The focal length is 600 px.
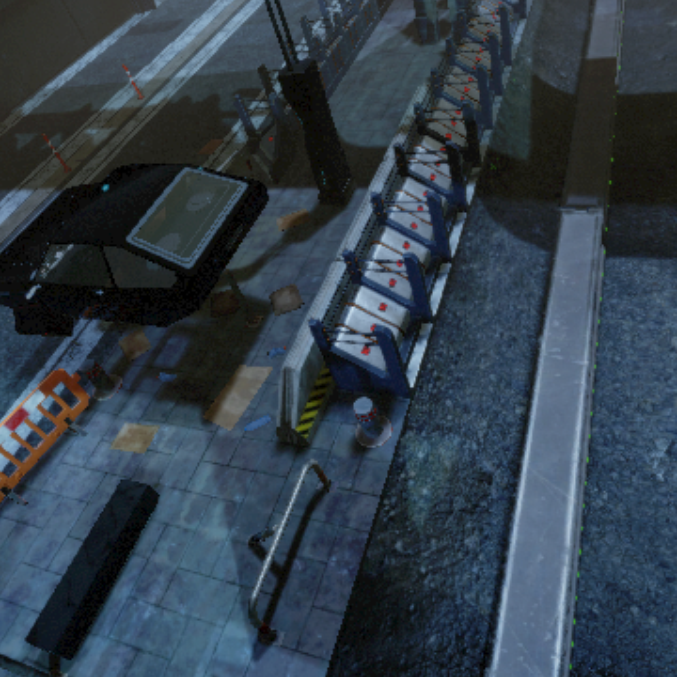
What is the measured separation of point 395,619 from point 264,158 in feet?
29.0

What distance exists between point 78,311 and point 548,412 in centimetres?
622

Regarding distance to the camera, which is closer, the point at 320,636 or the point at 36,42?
the point at 320,636

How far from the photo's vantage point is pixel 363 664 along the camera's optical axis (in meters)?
6.22

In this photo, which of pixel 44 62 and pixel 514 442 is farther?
pixel 44 62

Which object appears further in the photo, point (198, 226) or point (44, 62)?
point (44, 62)

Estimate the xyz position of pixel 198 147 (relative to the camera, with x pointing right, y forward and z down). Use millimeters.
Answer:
(-3128, 13485, -4357)

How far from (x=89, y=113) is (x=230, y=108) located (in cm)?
473

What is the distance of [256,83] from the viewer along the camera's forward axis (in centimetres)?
1495

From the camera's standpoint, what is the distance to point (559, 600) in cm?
601

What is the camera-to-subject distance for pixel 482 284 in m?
9.24

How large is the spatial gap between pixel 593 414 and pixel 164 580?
5616mm

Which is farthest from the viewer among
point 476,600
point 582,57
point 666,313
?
point 582,57

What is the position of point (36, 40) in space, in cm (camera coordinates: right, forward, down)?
(-934, 1856, -933)

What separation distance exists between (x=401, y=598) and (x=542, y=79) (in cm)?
1126

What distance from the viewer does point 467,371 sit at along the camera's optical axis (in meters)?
8.38

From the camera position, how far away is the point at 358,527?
264 inches

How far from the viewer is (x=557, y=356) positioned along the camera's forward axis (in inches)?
306

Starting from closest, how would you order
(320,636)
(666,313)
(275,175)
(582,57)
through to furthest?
(320,636) < (666,313) < (275,175) < (582,57)

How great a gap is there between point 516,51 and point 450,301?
283 inches

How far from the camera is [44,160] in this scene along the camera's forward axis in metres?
15.2

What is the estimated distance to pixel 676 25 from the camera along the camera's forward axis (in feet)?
44.4

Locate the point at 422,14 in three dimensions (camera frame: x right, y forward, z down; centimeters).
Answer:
(196, 1327, -752)
